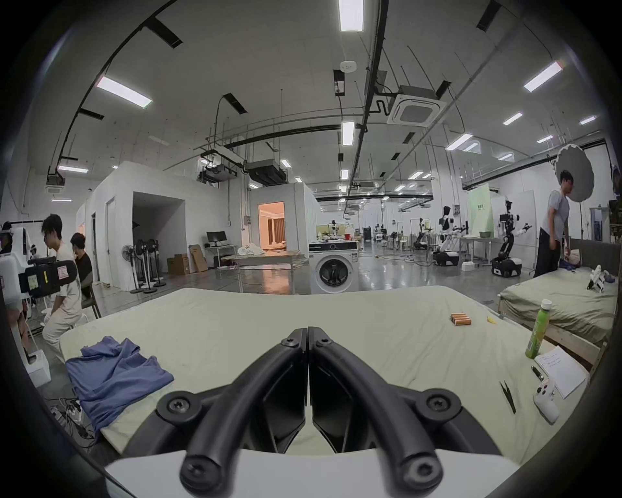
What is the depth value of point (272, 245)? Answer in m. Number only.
7.812
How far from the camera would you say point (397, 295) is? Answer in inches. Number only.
39.1
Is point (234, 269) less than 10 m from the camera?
yes
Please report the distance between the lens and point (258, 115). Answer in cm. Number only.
528.9
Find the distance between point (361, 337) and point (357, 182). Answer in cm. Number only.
874.5
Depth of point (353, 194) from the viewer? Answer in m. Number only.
8.514
